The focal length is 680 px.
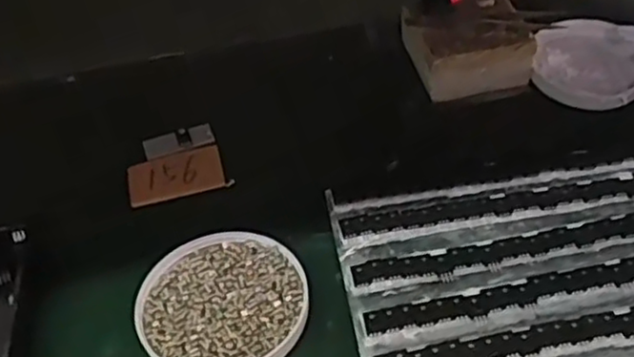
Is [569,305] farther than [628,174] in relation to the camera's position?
No

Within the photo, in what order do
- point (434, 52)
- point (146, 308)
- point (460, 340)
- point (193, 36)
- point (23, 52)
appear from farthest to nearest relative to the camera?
1. point (193, 36)
2. point (23, 52)
3. point (434, 52)
4. point (146, 308)
5. point (460, 340)

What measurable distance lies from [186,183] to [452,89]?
0.216 meters

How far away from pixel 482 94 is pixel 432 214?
14.9cm

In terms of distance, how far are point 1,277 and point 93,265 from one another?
52 millimetres

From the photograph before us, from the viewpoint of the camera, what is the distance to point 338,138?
20.43 inches

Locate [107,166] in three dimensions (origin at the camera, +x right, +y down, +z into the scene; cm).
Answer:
(-15.1, -0.8, 51.3)

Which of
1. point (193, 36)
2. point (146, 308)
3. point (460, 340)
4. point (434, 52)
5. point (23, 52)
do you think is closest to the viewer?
point (460, 340)

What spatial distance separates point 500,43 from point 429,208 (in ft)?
0.538

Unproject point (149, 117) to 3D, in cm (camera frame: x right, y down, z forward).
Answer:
(-13.0, -4.7, 54.9)

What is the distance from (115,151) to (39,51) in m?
0.300

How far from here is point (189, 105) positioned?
1.828 feet

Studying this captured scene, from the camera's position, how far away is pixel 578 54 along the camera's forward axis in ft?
1.832

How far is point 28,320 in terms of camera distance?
0.410 metres

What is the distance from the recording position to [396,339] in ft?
1.253

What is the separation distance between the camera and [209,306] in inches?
16.21

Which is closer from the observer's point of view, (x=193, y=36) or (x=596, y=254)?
(x=596, y=254)

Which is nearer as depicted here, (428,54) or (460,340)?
(460,340)

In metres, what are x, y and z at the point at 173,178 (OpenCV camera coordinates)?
(-0.102, 0.000, 0.502)

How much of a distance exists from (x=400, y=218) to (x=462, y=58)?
15.5 centimetres

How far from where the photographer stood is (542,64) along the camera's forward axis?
54.6cm

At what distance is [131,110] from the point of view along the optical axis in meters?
0.556

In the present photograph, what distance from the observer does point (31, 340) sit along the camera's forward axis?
407 mm
